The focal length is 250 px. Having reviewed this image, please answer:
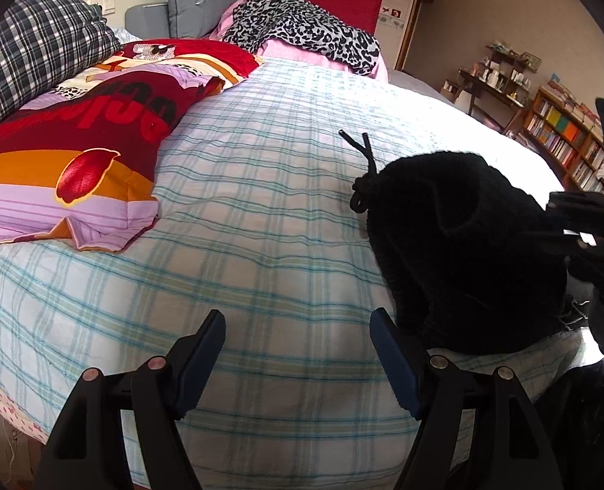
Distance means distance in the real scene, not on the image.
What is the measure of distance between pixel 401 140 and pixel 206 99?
347mm

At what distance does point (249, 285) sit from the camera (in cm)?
14.1

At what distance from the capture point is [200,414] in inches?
3.78

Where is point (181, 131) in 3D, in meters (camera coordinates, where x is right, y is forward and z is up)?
(-0.154, 0.270, 0.146)

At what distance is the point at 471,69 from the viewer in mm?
2135

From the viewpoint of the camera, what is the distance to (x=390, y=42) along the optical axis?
2.615 metres

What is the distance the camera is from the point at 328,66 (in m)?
0.844

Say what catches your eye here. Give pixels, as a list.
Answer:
- cluttered shelf [499, 76]

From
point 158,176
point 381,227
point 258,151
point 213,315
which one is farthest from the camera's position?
point 258,151

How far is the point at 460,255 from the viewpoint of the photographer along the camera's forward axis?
0.363 feet

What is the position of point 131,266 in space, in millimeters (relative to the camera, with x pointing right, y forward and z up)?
(-99, 121, -12)

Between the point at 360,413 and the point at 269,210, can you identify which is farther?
the point at 269,210

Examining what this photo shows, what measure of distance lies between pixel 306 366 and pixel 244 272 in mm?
65

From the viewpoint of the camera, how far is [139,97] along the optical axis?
0.164 m

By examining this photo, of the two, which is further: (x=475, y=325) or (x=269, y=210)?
(x=269, y=210)

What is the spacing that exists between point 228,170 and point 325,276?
0.508ft

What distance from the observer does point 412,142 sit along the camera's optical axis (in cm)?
40.5

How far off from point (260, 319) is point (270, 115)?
0.319 metres
